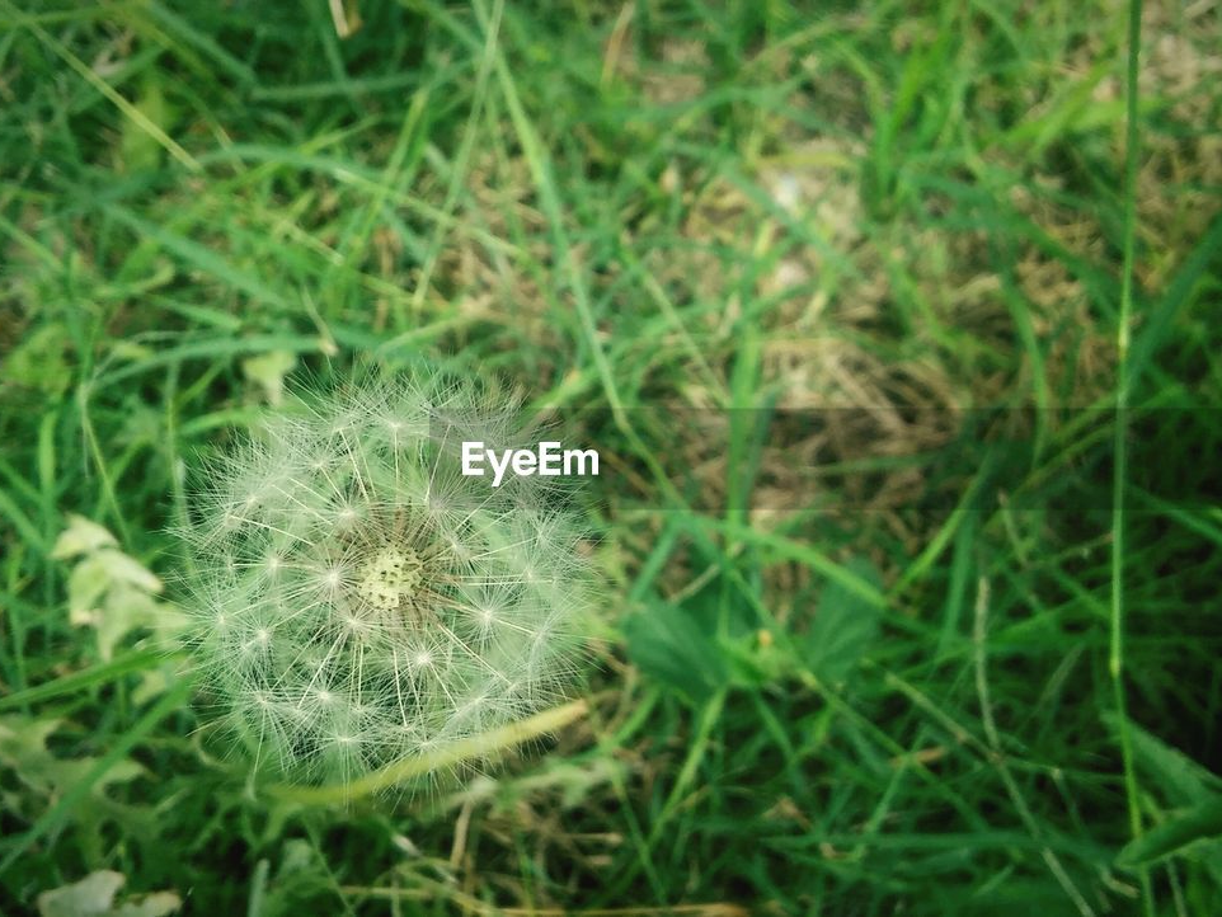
the dandelion seed z distance from camera (centimeters):
13.4
the dandelion seed span across (centimeters):
4.3
